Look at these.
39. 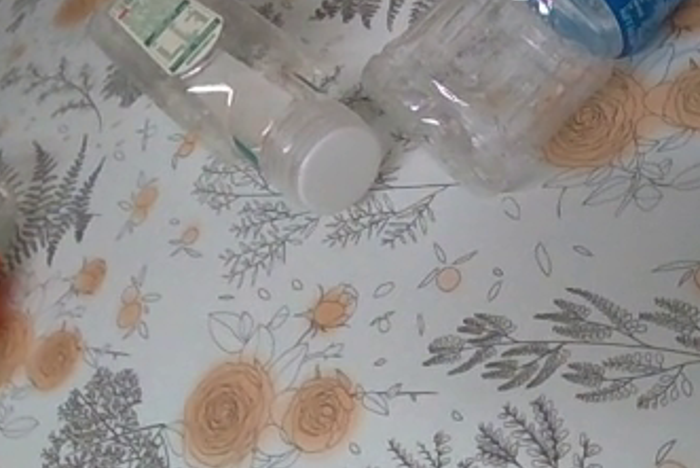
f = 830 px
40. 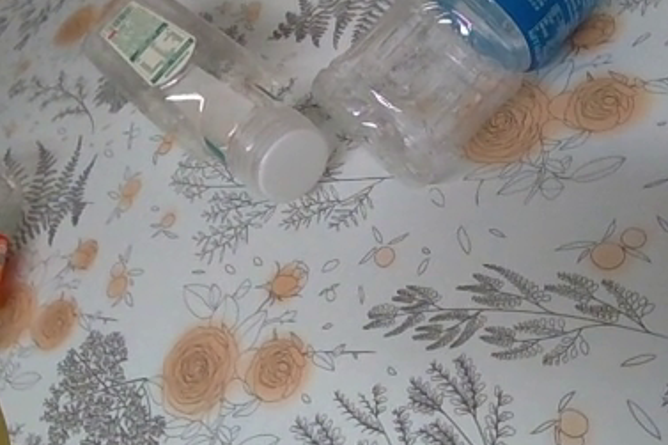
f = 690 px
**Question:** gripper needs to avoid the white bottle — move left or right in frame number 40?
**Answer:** right

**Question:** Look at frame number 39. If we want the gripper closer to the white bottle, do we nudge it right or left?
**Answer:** left

